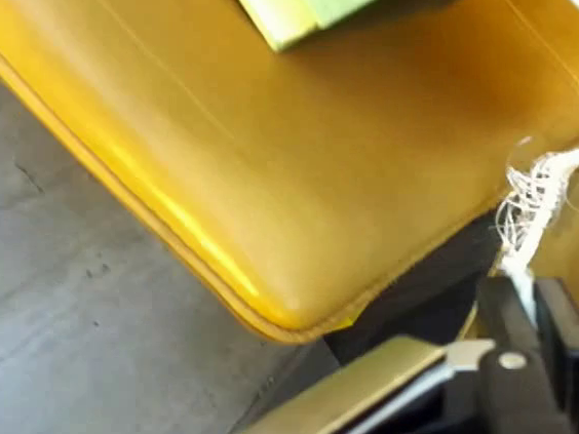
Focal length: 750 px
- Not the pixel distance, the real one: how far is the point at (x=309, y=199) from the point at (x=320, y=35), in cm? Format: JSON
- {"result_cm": 8.8}
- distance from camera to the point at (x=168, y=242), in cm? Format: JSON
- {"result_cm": 28.2}
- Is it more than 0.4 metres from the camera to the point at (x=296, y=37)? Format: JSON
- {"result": false}
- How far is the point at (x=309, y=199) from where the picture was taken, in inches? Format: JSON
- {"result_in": 12.0}
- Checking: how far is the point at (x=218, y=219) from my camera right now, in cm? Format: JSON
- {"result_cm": 28.3}
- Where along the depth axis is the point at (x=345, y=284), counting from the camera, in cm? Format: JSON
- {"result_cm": 29.7}
